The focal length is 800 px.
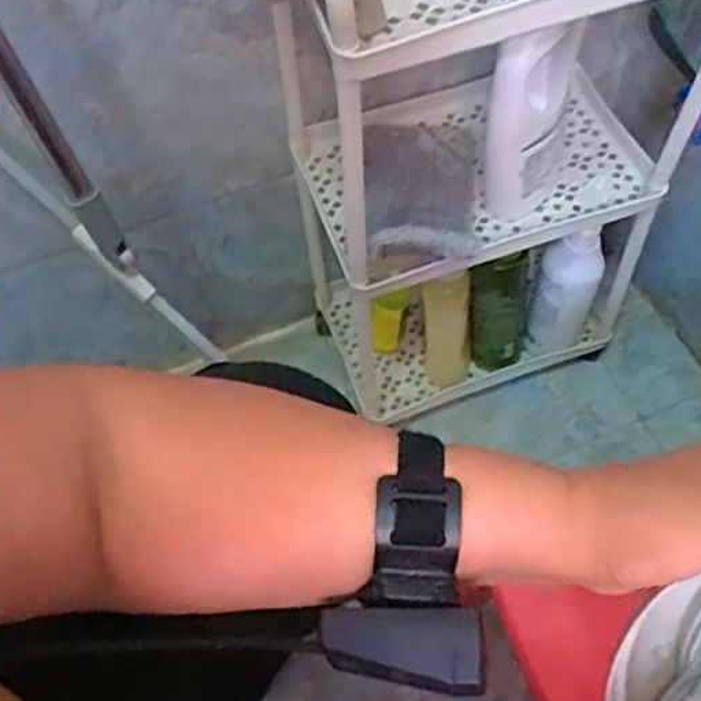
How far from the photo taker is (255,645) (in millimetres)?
357

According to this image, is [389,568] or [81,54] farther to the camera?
[81,54]

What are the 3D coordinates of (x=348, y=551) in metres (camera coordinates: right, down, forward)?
(-0.001, 0.084, 0.334)

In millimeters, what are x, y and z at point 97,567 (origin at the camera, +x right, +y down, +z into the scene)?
(-101, 87, 321)

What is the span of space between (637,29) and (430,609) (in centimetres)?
74.1

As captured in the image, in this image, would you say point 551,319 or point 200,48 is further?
point 551,319

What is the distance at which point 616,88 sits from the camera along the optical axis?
0.920 m

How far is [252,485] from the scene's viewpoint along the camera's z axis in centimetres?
32.9

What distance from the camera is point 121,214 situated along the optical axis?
0.782 metres

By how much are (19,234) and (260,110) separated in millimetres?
246

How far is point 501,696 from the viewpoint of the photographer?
31.28 inches

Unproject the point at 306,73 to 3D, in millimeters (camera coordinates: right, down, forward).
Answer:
(-40, -255, 742)

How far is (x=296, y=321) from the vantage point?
103.3 cm

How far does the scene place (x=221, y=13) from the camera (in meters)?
0.646

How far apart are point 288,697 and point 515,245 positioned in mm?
494

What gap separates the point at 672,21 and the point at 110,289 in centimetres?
60.1

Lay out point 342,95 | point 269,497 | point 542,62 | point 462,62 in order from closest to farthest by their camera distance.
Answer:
point 269,497
point 342,95
point 542,62
point 462,62

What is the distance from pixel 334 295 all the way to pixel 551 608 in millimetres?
512

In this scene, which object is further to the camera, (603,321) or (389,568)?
(603,321)

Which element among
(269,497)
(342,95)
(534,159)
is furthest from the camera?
(534,159)

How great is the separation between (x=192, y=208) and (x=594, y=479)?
0.573 meters

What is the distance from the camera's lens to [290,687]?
800mm

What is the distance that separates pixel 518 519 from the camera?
0.329 m
